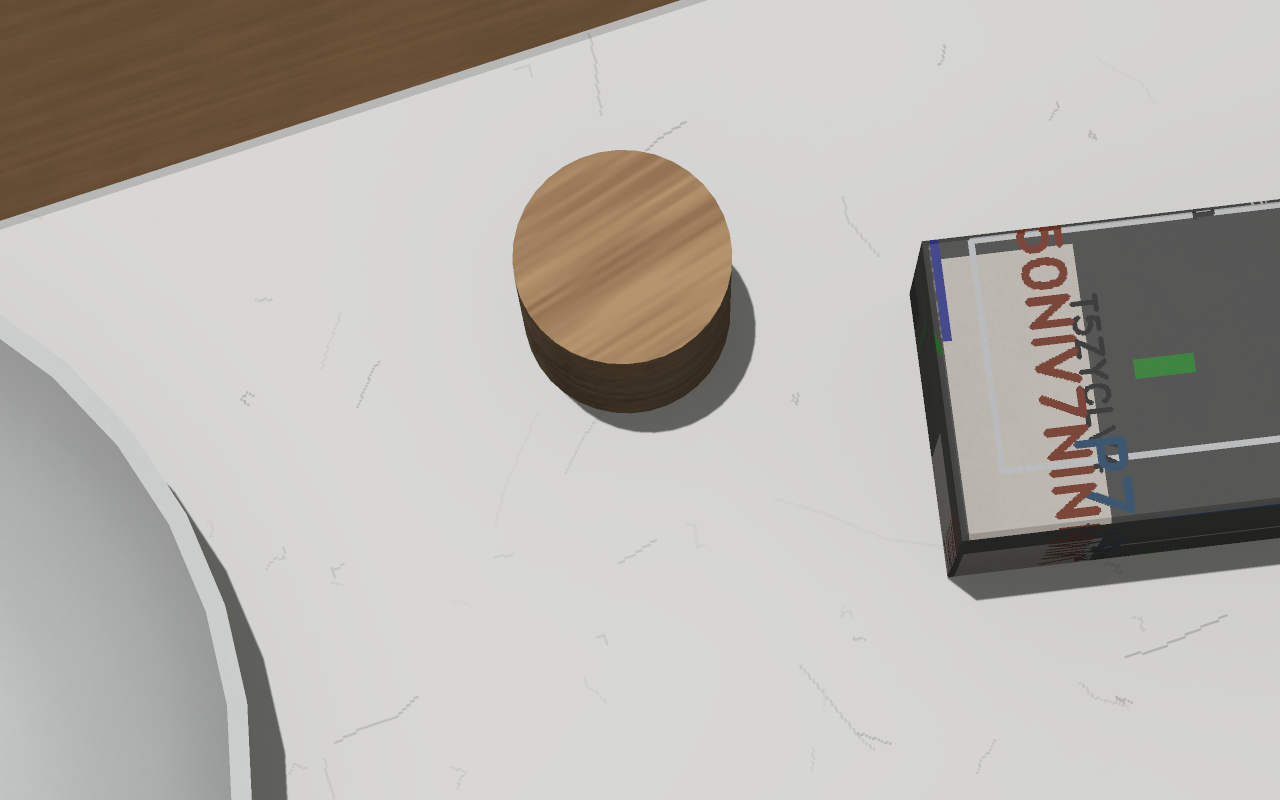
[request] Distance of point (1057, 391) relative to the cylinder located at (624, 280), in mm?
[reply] Approximately 66 mm
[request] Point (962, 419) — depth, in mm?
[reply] Approximately 582 mm
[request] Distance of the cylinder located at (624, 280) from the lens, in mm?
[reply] Approximately 586 mm
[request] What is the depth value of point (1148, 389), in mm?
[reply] Approximately 582 mm
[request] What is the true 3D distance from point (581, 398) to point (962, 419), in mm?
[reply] Approximately 67 mm
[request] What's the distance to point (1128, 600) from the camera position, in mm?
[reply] Approximately 614 mm
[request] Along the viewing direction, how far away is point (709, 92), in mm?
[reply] Approximately 631 mm
